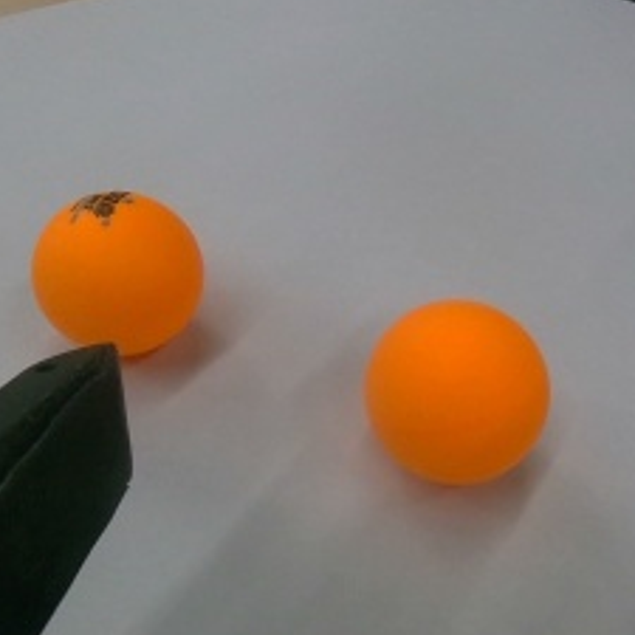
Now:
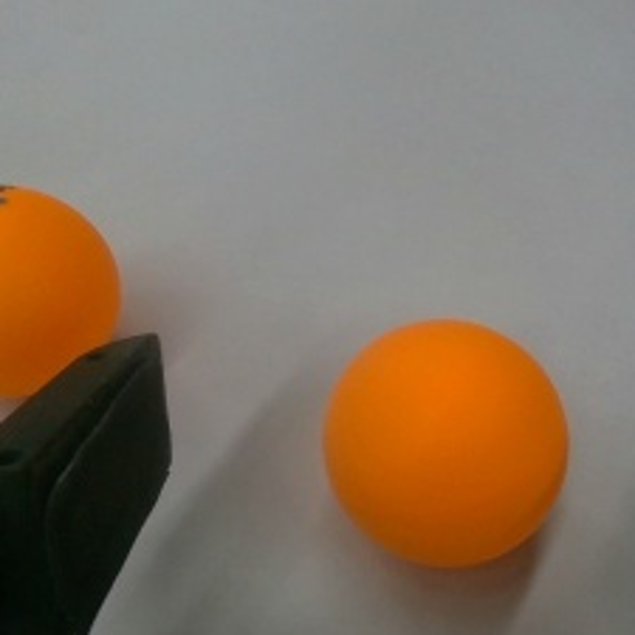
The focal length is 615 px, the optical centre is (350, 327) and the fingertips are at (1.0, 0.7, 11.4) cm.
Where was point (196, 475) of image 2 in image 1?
[253, 422]
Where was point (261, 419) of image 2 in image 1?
[309, 382]
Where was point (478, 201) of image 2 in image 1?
[491, 225]
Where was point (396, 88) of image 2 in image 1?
[427, 133]
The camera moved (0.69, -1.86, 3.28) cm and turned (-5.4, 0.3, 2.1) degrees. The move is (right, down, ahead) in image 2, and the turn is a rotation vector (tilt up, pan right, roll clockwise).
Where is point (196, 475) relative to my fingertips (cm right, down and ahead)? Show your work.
Match in image 1: (253, 422)
Lens distortion: small
With the camera's turn undone = (253, 422) rotated by (5.4, -0.3, -2.1) degrees = (253, 367)
Parallax in y = 367 - 475 = -108 px
Pixels from centre = 367 - 327 = 40 px
Depth = (focal length * move down - pixels from centre * move ahead) / parallax = (615 * (-1.86) - 40 * 3.28) / (-108) = (-1143.9 - 131.2) / (-108) = -1275.1 / (-108) = 11.8 cm
Right of the camera = (x - centre x) * depth / focal length = (196 - 350) * 11.8 / 615 = -3.0 cm
Down from the camera = (y - centre y) * depth / focal length = (475 - 327) * 11.8 / 615 = 2.8 cm
Offset = (right, down, depth) - fingertips = (-3.0, 2.8, 11.8) - (1.0, 0.7, 11.4) = (-4.0, 2.1, 0.4) cm
Between the fingers? no
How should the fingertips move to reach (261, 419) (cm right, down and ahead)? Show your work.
Match in image 1: (309, 382)
Lens distortion: small
With the camera's turn undone = (309, 382) rotated by (5.4, -0.3, -2.1) degrees = (307, 325)
Parallax in y = 325 - 419 = -94 px
Pixels from centre = 325 - 327 = -2 px
Depth = (focal length * move down - pixels from centre * move ahead) / parallax = (615 * (-1.86) - (-2) * 3.28) / (-94) = (-1143.9 - (-6.56)) / (-94) = -1137.34 / (-94) = 12.1 cm
Right of the camera = (x - centre x) * depth / focal length = (261 - 350) * 12.1 / 615 = -1.8 cm
Down from the camera = (y - centre y) * depth / focal length = (419 - 327) * 12.1 / 615 = 1.8 cm
Offset = (right, down, depth) - fingertips = (-1.8, 1.8, 12.1) - (1.0, 0.7, 11.4) = (-2.8, 1.1, 0.7) cm
Between the fingers? maybe
